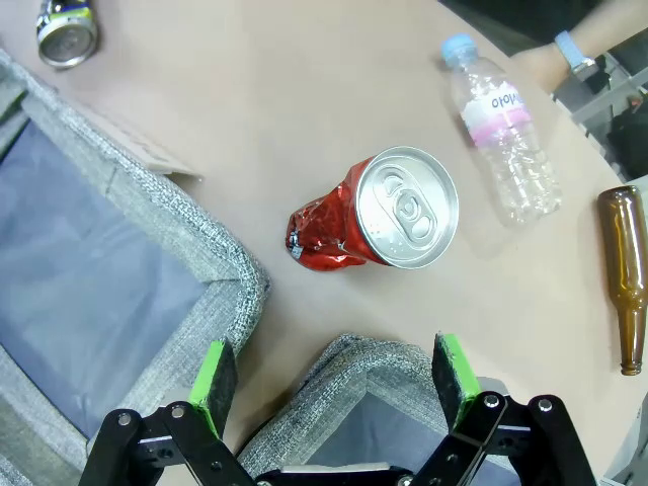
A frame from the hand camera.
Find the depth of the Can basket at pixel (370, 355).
176 millimetres.

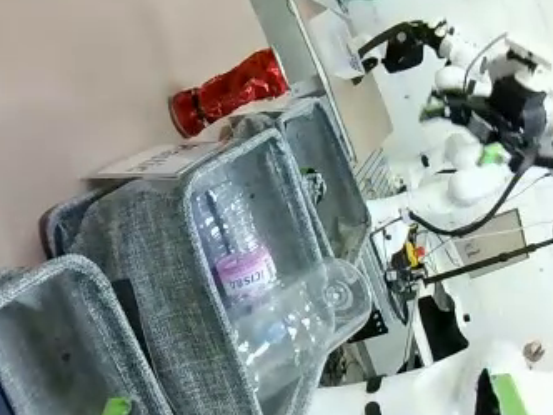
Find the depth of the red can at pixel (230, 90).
619 millimetres.

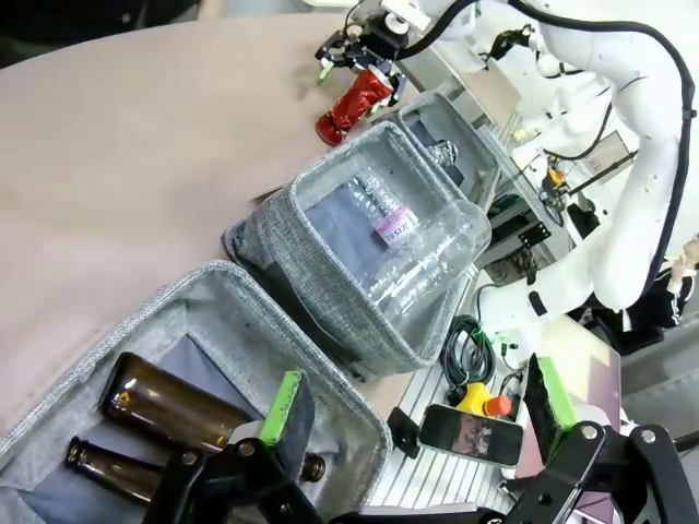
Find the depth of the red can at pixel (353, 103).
536 millimetres.

